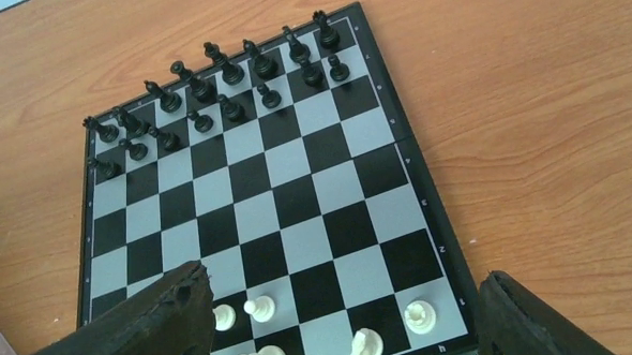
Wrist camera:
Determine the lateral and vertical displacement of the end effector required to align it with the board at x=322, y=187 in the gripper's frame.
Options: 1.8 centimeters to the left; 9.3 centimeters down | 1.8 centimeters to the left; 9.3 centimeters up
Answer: 1.8 centimeters to the left; 9.3 centimeters down
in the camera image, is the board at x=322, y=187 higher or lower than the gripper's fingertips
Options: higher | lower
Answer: higher
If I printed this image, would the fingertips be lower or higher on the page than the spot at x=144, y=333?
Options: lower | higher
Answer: higher
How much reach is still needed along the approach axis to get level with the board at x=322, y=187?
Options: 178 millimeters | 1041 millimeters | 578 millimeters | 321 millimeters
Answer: 178 millimeters
